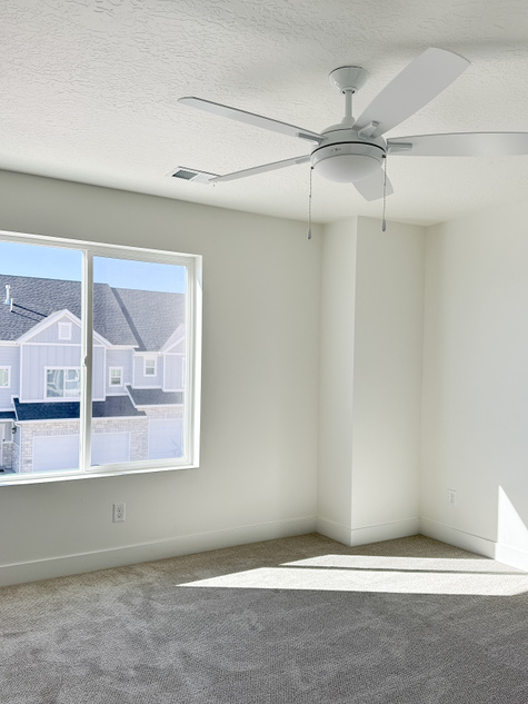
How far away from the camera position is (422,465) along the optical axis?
15.5ft

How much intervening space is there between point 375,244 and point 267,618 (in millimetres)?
2762

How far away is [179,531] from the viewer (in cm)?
404

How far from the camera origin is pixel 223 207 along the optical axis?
4.23 m

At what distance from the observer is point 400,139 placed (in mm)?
2071

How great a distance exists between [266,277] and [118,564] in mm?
2269

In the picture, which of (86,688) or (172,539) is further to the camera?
(172,539)

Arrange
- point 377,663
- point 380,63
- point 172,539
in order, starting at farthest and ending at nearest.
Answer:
point 172,539 → point 377,663 → point 380,63

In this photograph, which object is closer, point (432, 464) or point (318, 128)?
point (318, 128)

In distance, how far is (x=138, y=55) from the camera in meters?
2.13

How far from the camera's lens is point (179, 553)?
403 centimetres

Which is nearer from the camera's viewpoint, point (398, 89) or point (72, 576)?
point (398, 89)

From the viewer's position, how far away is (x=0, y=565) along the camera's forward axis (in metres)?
3.41

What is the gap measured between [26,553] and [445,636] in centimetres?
242

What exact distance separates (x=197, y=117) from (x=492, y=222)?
2458 mm

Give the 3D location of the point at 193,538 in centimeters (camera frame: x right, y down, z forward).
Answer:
(-49, 131, 409)

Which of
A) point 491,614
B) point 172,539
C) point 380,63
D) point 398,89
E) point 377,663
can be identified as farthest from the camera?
point 172,539

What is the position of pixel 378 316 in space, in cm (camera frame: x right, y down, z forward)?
(87, -27, 450)

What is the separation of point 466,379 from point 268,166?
105 inches

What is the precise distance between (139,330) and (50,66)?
204 centimetres

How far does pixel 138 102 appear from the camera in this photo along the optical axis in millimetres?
2511

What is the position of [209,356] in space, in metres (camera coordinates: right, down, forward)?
(-0.39, 0.03, 4.19)

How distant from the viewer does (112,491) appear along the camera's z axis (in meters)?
3.79
